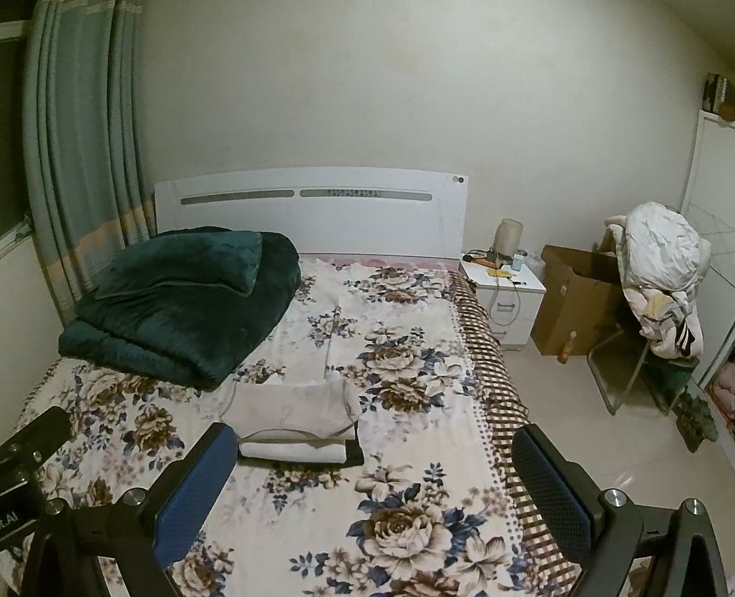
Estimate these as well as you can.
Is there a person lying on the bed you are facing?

No, nobody is lying on the bed.

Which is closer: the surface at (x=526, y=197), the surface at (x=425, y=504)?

the surface at (x=425, y=504)

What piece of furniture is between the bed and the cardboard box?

A white nightstand is between the bed and the cardboard box.

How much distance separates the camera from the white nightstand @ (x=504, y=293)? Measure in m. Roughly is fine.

1.6 m

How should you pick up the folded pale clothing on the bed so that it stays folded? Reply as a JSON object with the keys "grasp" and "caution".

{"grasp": "Pinch all the stacked layers together at one edge, or support the stack from underneath", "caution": "Lift slowly and keep it level, without catching the floral bedding below"}

